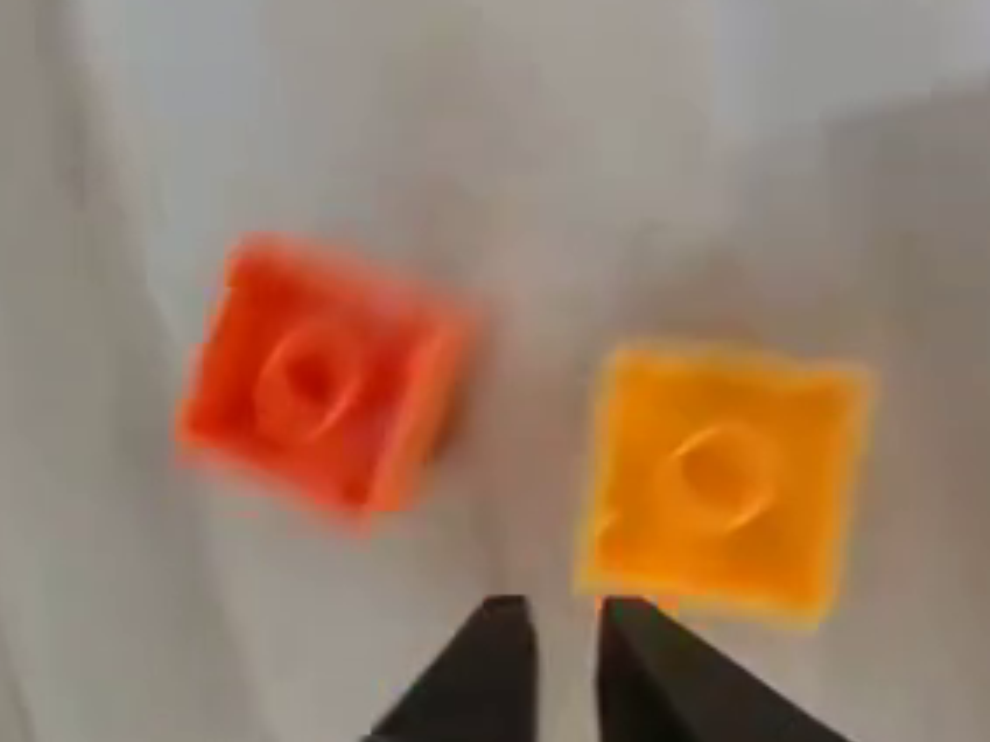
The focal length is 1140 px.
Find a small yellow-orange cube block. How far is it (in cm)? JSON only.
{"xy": [722, 470], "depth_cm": 14.7}
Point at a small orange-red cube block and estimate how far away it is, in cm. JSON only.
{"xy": [323, 376], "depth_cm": 15.6}
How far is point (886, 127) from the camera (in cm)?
15.7
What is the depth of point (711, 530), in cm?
14.7
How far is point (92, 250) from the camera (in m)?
0.186
